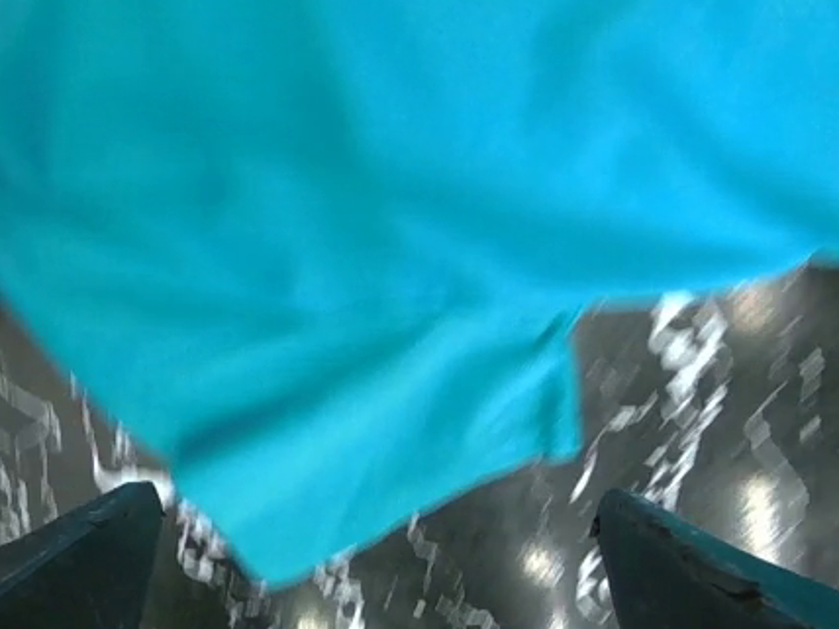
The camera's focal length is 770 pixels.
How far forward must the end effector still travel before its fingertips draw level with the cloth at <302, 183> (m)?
Approx. 0.130m.
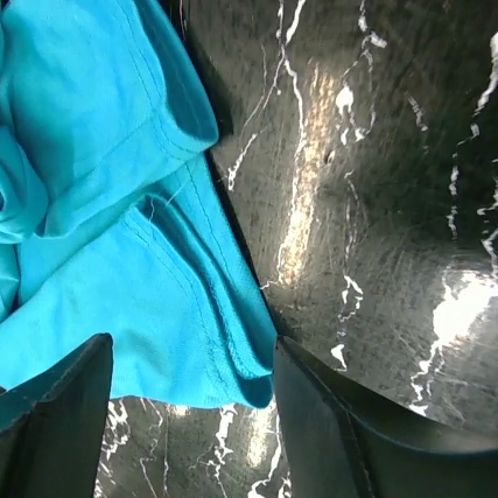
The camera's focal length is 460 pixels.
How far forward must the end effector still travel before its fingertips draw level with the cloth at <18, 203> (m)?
Approx. 0.098m.
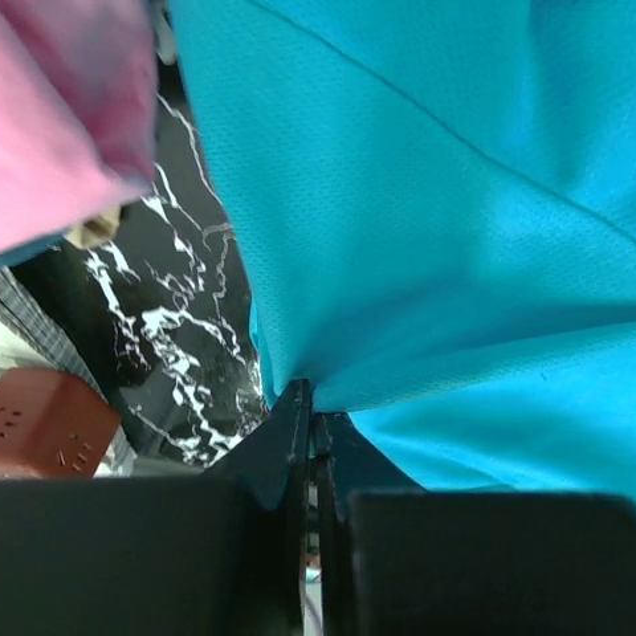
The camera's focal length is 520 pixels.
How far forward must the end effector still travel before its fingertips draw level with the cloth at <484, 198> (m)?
Approx. 0.043m.
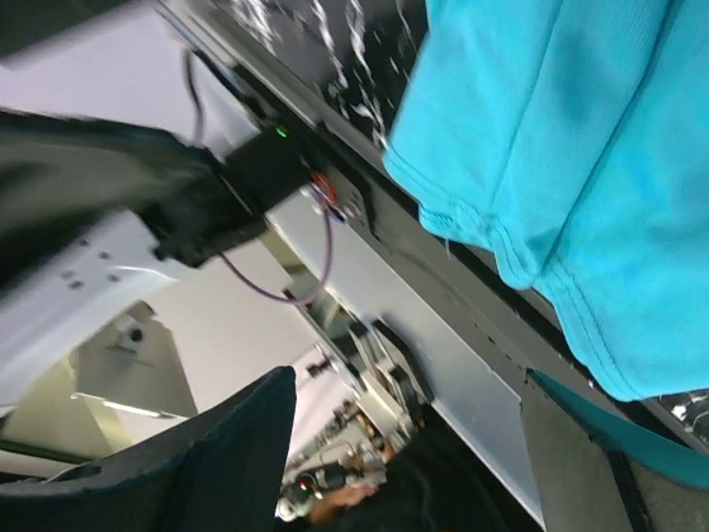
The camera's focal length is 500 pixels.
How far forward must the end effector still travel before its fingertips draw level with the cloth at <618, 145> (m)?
Approx. 0.062m.
